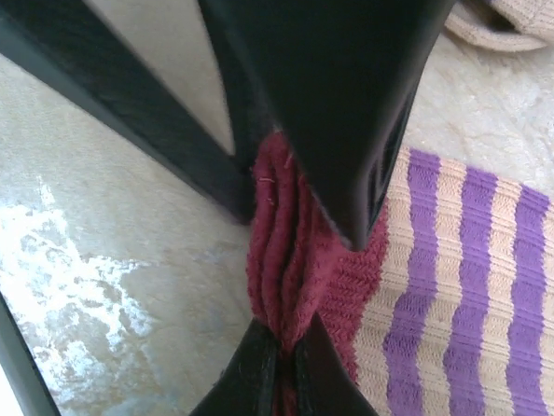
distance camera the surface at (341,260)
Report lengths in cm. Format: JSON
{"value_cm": 10.0}

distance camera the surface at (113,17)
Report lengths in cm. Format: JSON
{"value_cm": 11.0}

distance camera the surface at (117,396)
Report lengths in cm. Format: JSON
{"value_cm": 9.2}

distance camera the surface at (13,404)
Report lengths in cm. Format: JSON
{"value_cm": 8.7}

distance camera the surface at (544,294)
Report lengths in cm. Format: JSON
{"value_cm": 11.5}

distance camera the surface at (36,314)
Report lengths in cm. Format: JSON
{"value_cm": 9.1}

